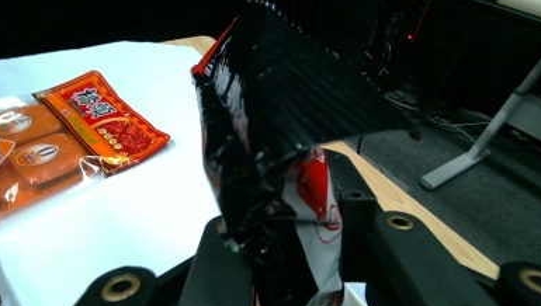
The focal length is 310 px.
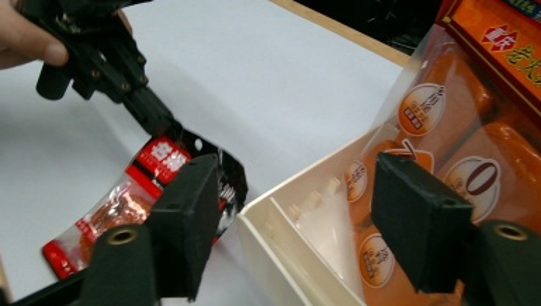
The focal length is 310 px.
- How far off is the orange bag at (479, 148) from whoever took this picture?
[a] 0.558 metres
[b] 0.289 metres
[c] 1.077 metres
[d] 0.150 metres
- [d]
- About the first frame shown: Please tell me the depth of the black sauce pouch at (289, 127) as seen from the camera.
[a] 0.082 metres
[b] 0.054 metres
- [b]
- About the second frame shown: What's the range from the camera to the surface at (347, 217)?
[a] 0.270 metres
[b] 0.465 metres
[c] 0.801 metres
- [a]
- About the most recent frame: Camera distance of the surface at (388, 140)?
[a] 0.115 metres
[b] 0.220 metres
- [b]
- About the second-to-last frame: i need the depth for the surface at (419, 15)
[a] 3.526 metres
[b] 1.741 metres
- [b]
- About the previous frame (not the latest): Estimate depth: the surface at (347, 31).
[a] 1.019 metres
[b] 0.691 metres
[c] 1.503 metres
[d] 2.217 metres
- [c]
